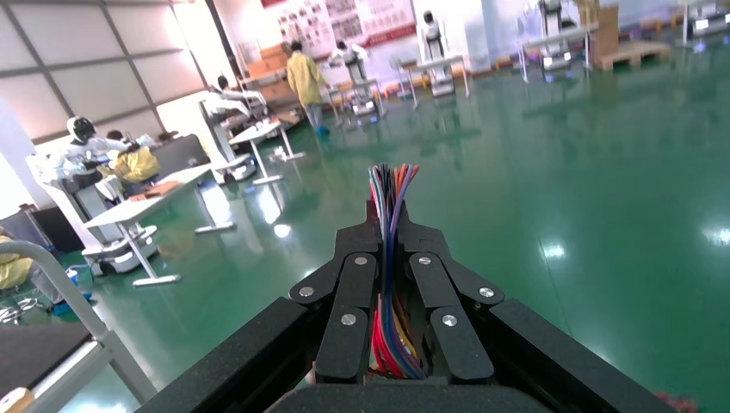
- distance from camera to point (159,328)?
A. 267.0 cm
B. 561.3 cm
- A
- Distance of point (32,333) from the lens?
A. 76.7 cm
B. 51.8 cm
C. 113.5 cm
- A
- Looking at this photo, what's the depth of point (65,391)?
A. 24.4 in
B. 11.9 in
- A
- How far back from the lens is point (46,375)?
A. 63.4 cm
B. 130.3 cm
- A
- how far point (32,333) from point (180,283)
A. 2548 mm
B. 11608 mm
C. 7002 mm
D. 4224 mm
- A
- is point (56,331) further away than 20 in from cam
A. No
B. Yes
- B
